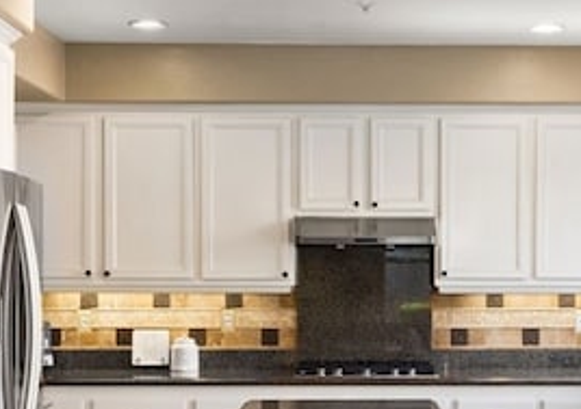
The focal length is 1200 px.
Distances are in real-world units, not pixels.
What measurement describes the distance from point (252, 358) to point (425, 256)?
1127 millimetres

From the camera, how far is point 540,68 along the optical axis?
6.46 meters

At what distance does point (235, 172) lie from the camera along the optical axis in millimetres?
6518

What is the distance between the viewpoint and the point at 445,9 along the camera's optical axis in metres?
5.61

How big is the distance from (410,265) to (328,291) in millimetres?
483

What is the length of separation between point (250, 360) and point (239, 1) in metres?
2.15

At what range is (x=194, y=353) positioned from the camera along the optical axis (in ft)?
21.2

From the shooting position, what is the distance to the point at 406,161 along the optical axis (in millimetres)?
6491

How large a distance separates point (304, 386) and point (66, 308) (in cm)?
156

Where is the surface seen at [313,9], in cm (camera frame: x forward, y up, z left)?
(568, 90, -11)

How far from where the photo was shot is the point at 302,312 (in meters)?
6.74

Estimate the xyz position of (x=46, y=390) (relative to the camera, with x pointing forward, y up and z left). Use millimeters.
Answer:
(6152, -944, 1229)

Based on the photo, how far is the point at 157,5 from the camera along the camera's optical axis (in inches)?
224

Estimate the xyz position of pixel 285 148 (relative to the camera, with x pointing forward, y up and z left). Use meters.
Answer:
(6.53, 0.30, 0.03)

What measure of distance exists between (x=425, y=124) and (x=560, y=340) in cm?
146

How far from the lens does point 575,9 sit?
18.3 feet

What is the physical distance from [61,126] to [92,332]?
115cm

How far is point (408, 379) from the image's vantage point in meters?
6.08
